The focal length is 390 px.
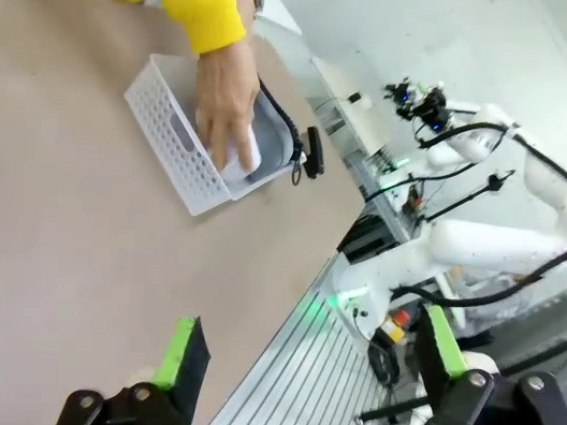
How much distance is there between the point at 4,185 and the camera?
295mm

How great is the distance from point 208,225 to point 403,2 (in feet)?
11.545

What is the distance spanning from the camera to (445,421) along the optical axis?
76mm

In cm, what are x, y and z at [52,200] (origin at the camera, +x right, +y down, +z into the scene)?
(-22.7, -1.1, 33.6)

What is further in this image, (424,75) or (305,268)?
(424,75)

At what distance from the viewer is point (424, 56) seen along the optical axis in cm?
323.2

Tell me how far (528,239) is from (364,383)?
0.552m

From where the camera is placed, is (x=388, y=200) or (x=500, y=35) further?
(x=500, y=35)

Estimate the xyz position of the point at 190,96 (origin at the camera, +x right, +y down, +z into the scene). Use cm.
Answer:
(-15.6, -19.5, 62.1)

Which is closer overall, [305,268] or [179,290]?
[179,290]

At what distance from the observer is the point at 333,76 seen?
215.1cm

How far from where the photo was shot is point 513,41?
113.05 inches

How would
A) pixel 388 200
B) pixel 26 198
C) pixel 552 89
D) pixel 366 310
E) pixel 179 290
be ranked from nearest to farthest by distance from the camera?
pixel 26 198 → pixel 179 290 → pixel 366 310 → pixel 388 200 → pixel 552 89

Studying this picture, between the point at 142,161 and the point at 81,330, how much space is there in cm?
23.4

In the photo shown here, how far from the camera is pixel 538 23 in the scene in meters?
2.727

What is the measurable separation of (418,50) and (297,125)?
113.00 inches

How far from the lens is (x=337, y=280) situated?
3.439ft

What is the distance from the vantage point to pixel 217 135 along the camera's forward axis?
0.463 metres

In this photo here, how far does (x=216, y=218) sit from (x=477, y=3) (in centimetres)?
358.9

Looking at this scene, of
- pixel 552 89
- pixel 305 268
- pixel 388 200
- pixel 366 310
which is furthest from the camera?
pixel 552 89

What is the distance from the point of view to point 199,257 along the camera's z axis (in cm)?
47.8

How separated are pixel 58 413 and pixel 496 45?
3.821 metres

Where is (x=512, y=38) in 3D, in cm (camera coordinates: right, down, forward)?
(210.1, -158.0, 287.1)
